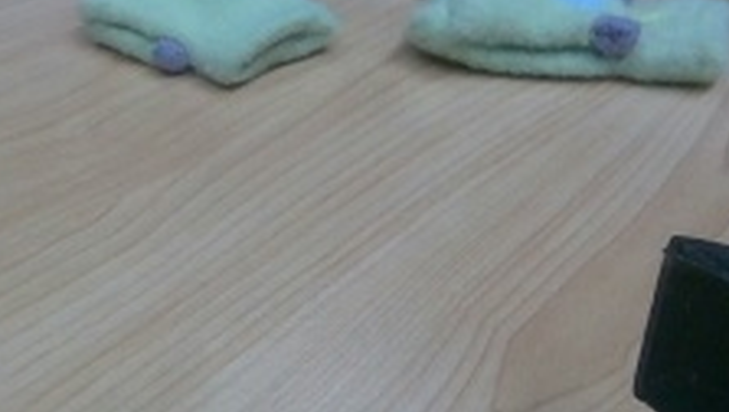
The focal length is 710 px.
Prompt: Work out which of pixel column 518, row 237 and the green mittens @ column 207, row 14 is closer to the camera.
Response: pixel column 518, row 237

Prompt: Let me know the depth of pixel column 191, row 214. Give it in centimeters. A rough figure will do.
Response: 21 cm

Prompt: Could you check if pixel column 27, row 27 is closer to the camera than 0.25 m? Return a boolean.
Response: false

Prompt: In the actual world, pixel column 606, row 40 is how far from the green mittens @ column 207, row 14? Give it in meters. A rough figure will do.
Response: 0.15 m

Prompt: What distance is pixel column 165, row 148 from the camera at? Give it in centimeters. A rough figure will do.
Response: 24 cm

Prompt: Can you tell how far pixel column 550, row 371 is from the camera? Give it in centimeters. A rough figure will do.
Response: 17 cm

